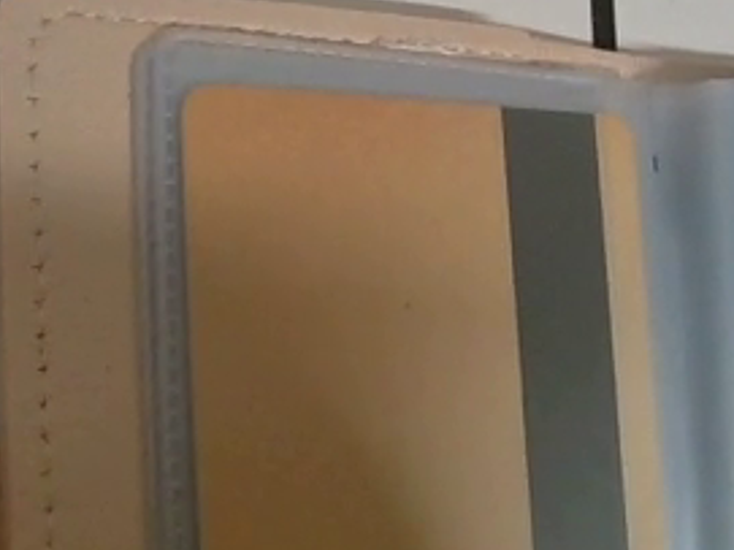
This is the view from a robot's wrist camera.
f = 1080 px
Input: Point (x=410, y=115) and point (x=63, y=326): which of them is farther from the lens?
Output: point (x=410, y=115)
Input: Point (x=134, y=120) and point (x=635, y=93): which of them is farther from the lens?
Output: point (x=635, y=93)
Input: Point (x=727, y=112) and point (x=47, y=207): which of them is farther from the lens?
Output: point (x=727, y=112)
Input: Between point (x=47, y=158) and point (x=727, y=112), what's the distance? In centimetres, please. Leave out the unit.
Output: 8.3
